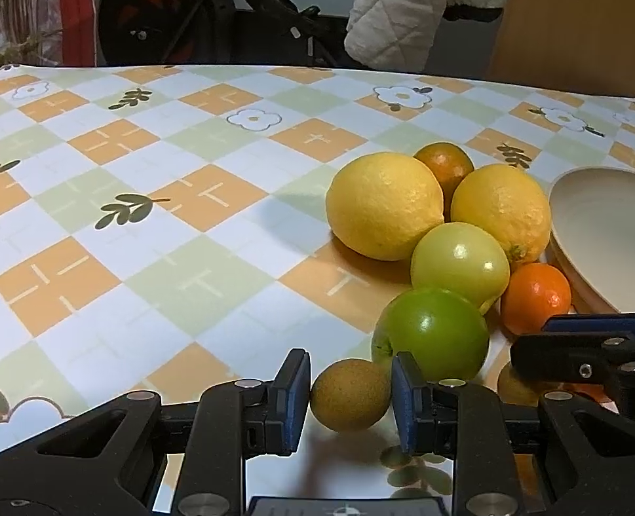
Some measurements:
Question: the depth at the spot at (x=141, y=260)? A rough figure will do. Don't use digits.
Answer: two hundred fifty-three millimetres

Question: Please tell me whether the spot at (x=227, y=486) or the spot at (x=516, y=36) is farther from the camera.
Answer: the spot at (x=516, y=36)

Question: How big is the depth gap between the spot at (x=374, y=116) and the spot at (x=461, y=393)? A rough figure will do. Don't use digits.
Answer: three hundred eight millimetres

